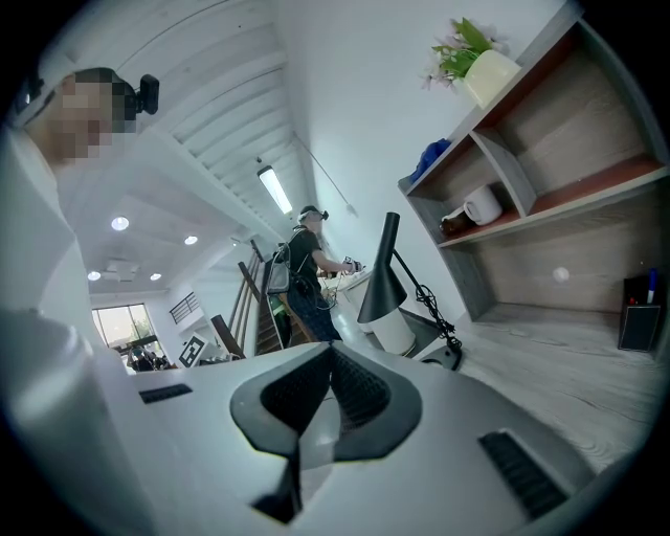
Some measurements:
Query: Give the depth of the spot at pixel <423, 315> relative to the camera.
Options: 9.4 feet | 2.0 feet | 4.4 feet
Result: 4.4 feet
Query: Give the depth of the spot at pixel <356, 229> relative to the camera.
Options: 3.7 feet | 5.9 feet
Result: 5.9 feet
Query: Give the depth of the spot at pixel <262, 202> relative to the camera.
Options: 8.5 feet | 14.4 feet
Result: 8.5 feet
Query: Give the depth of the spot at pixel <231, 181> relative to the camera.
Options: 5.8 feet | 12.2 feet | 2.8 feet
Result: 5.8 feet
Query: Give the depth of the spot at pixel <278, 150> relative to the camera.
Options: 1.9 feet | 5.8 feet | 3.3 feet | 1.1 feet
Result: 5.8 feet
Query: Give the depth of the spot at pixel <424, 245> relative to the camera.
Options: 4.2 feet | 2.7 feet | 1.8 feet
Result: 2.7 feet
